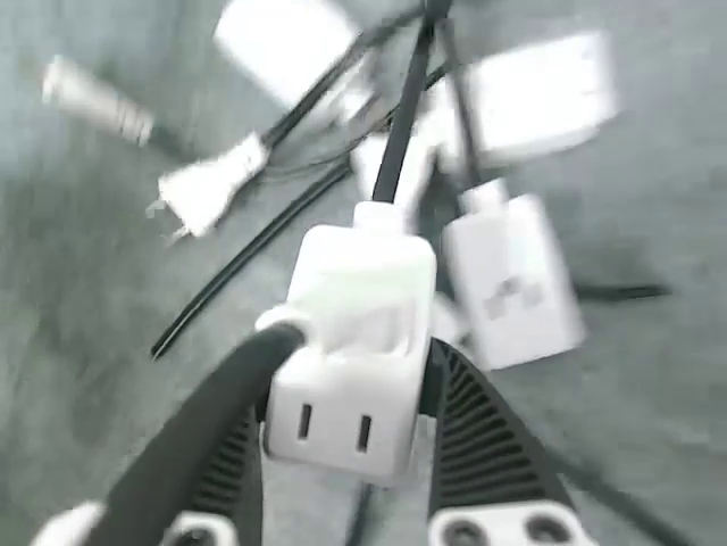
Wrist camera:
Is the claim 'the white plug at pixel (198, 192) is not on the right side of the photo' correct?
yes

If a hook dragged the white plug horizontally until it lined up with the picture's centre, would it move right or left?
right

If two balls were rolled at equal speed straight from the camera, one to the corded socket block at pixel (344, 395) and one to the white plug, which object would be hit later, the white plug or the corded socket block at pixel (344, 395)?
the white plug

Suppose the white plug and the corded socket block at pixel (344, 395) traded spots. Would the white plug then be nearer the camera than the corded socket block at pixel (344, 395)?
yes

